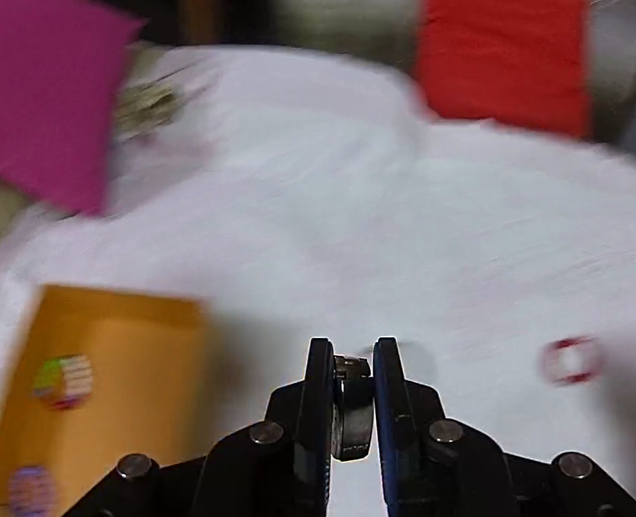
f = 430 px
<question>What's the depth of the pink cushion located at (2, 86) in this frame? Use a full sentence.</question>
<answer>From the viewpoint of this photo, the pink cushion located at (2, 86) is 41.4 cm away.</answer>
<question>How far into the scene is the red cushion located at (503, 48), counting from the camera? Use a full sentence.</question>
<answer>From the viewpoint of this photo, the red cushion located at (503, 48) is 75.7 cm away.</answer>
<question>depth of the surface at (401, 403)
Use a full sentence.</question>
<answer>Measured from the camera, the surface at (401, 403) is 9.2 cm away.</answer>
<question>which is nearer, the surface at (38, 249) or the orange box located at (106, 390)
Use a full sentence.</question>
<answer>From the camera's viewpoint, the closer of the surface at (38, 249) and the orange box located at (106, 390) is the orange box located at (106, 390).</answer>
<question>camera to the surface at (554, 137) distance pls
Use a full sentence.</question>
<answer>Looking through the camera, the surface at (554, 137) is about 75.4 cm away.</answer>
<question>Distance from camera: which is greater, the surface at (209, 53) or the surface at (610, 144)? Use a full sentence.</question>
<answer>Checking the surface at (209, 53) against the surface at (610, 144), the farther from the camera turns out to be the surface at (610, 144).</answer>
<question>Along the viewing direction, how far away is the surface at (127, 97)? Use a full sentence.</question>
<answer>The distance between the camera and the surface at (127, 97) comes out to 61.4 cm.</answer>
